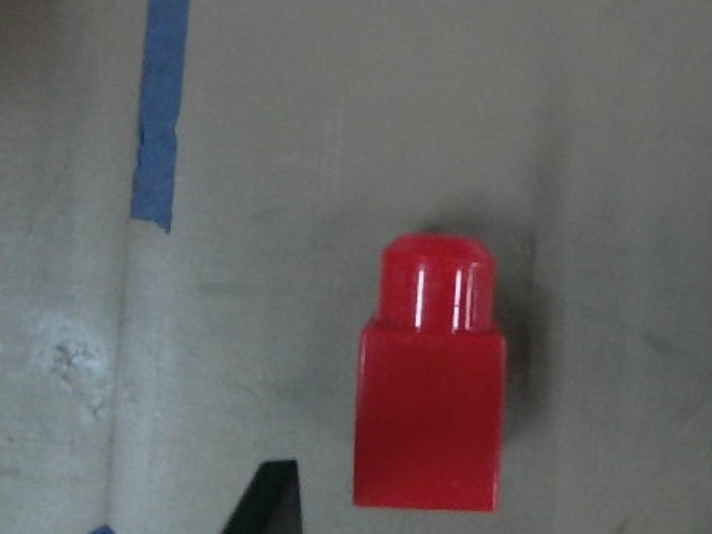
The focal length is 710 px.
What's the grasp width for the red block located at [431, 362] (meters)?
0.031
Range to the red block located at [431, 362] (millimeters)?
152
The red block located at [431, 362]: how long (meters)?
0.059
